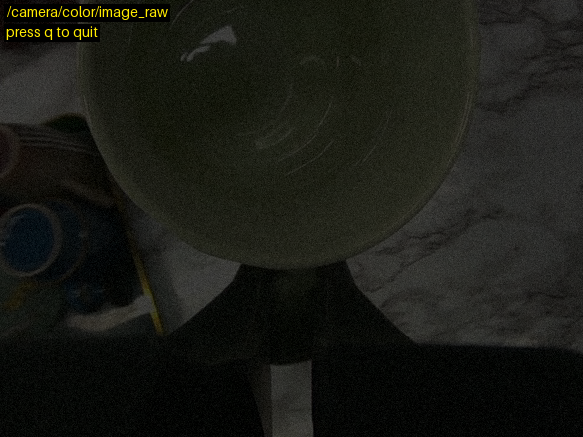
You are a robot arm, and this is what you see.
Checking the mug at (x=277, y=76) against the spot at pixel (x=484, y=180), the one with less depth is the mug at (x=277, y=76).
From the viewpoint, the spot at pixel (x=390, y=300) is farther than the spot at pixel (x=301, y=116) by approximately 21 cm.
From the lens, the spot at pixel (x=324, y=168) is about 14 cm away.
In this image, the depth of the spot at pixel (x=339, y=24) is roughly 14 cm.
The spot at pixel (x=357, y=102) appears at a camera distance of 14 cm.
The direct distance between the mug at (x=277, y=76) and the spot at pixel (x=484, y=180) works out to 26 cm.
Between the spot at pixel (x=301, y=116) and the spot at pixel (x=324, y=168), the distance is 2 cm.
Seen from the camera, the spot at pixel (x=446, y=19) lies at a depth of 10 cm.
